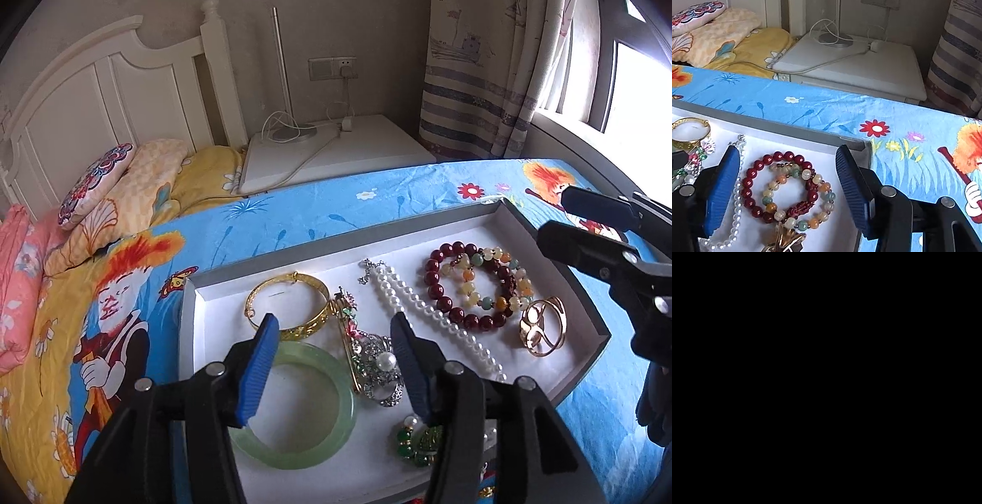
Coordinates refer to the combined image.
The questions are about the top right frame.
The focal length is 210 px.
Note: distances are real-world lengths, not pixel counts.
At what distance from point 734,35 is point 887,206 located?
910mm

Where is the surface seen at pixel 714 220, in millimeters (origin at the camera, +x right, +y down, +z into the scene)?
(-42, 39, 68)

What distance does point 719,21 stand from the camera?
766 millimetres

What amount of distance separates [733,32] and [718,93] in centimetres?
61.9

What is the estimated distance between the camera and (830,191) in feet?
0.65

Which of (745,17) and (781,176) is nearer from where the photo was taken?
(781,176)

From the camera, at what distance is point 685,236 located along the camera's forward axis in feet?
0.16

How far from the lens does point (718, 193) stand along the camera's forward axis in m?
0.08

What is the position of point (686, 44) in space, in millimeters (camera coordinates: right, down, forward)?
(-545, -312, 645)

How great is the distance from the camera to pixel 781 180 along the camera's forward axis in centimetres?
19.9

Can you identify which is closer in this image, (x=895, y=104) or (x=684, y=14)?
(x=895, y=104)

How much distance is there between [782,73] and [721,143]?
48.9cm

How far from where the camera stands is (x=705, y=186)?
0.243 feet

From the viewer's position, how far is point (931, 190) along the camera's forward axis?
0.21 meters

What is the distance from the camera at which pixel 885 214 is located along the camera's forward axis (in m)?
0.07

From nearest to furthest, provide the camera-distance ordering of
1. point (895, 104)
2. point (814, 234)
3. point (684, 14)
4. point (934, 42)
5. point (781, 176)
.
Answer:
point (814, 234), point (781, 176), point (895, 104), point (684, 14), point (934, 42)

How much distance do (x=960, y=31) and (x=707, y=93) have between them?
719 millimetres
